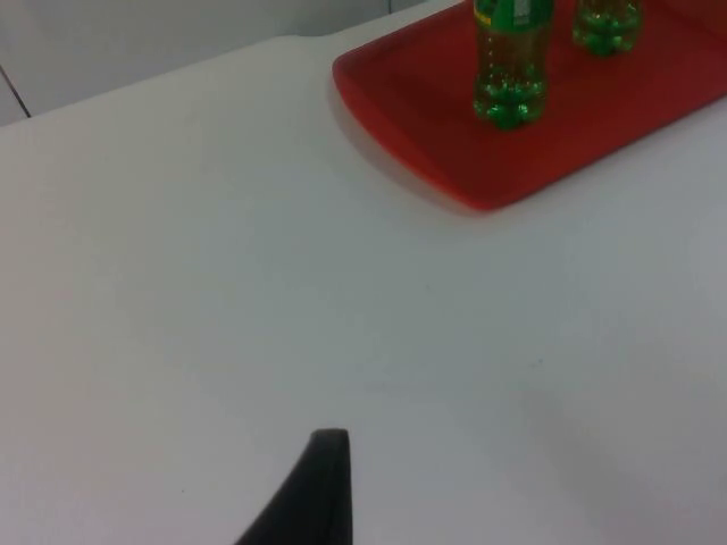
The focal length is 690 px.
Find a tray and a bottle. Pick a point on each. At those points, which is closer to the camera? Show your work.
Tray: pixel (404, 84), depth: about 66.1 cm
Bottle: pixel (514, 27), depth: about 52.6 cm
Depths: 52.6 < 66.1
Answer: bottle
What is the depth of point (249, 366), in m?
0.481
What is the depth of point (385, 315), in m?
0.496
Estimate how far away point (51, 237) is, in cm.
58.6
